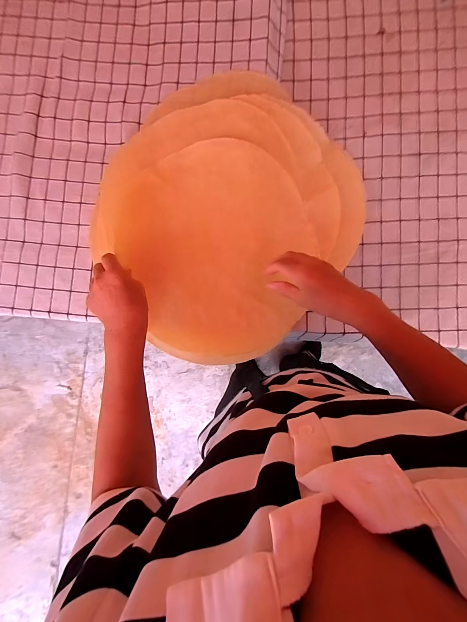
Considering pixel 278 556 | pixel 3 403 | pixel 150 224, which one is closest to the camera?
pixel 278 556

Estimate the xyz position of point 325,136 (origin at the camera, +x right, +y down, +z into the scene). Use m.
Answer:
(0.171, -0.326, 0.529)

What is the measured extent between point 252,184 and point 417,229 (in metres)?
0.322

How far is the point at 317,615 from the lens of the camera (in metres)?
0.128

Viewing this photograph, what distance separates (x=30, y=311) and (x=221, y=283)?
0.352 m

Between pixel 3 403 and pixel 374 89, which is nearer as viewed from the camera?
pixel 374 89

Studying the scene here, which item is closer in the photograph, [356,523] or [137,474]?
[356,523]

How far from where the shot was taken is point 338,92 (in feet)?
1.814

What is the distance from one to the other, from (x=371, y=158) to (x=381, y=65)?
0.614ft

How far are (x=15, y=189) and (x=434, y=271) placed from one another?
2.603ft

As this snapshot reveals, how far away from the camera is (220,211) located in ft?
1.567

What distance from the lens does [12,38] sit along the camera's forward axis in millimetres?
557

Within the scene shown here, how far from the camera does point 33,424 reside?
1.297 metres

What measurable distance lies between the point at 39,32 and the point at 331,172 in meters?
0.634

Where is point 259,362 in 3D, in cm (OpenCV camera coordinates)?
(11.6, 23.0, 126.2)

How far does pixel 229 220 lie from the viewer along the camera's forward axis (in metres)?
0.477

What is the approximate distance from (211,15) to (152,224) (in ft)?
1.406

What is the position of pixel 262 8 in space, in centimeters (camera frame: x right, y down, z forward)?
(5.3, -55.7, 52.2)

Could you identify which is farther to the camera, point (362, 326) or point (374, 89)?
point (374, 89)

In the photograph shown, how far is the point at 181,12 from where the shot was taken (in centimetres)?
54.5

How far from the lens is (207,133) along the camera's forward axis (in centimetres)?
48.7

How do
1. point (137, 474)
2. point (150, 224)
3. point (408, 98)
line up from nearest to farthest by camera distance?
point (137, 474)
point (150, 224)
point (408, 98)

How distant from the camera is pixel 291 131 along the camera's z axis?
1.651 feet
